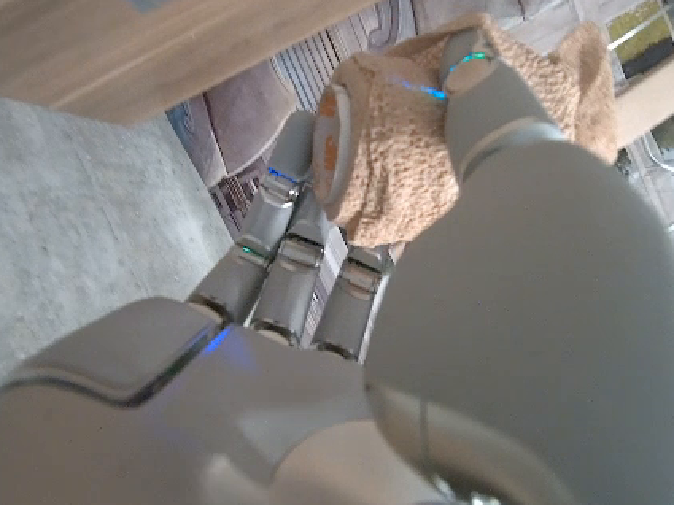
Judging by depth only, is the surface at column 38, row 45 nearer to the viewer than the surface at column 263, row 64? yes
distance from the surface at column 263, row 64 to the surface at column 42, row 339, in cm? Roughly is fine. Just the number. 53
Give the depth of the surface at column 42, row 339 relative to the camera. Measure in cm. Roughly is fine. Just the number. 41
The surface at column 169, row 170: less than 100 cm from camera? yes
